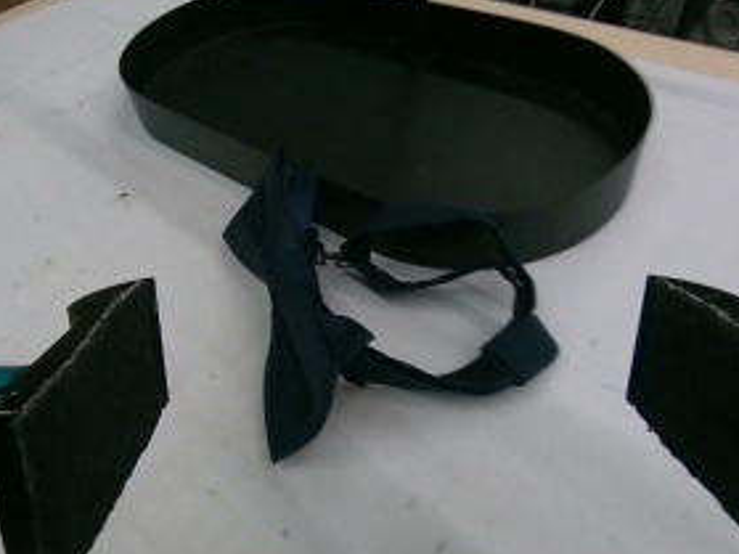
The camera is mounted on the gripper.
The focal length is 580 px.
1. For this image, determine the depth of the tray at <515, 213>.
0.209 m
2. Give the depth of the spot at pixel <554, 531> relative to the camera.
0.162 m
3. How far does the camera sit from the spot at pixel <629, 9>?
1.534 m
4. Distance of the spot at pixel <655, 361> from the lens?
0.097 m
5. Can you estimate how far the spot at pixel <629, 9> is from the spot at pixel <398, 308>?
1.630 m
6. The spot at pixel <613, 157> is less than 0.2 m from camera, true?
no
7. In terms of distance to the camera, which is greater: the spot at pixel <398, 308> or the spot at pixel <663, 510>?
the spot at pixel <398, 308>
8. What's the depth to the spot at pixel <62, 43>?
0.426 m
